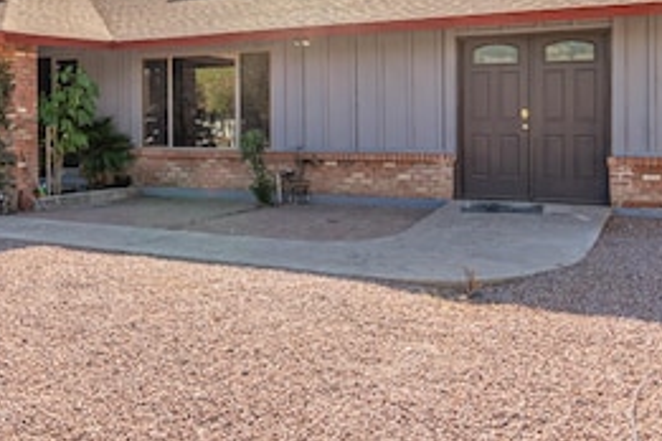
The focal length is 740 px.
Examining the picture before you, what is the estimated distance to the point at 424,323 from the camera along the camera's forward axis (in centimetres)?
531

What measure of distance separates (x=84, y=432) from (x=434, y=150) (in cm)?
756

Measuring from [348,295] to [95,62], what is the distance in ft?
27.1

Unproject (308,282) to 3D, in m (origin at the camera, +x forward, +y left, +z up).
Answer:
(6.33, 0.21, -0.49)

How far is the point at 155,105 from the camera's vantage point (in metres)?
11.9

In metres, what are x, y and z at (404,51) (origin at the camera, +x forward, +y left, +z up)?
(10.30, -1.01, 2.37)

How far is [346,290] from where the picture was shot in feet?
19.9

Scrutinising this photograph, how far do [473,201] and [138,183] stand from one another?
5.31 metres

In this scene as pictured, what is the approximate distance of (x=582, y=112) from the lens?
9802 mm

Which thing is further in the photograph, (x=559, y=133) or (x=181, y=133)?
(x=181, y=133)

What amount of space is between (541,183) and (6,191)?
719 cm

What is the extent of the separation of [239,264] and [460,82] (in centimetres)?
475

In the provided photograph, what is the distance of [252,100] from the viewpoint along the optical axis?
11.3 meters

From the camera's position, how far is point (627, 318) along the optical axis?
551cm

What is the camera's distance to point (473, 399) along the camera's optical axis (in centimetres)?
403

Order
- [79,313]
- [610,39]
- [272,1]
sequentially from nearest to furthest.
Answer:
[79,313] → [610,39] → [272,1]

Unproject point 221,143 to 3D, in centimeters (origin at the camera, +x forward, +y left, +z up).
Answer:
(1154, 174, 123)

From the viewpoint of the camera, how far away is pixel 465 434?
361 centimetres

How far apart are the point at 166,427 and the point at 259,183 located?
7389mm

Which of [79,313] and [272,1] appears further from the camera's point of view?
[272,1]

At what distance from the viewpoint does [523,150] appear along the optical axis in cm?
1014

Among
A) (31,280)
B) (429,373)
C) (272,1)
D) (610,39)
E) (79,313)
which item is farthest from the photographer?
(272,1)
